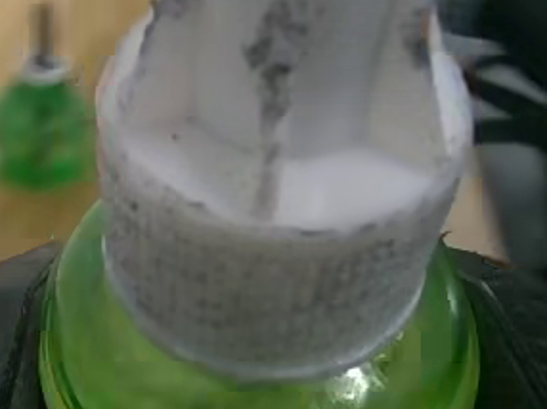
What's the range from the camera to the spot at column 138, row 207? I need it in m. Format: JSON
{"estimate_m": 0.056}

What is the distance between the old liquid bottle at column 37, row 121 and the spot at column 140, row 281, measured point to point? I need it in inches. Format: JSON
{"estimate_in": 10.3}

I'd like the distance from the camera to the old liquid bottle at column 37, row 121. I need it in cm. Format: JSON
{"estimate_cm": 30.3}

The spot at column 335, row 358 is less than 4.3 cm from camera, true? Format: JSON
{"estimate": false}

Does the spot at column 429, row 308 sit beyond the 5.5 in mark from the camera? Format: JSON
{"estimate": false}

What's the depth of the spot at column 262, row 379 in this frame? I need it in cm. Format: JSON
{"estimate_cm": 6.1}

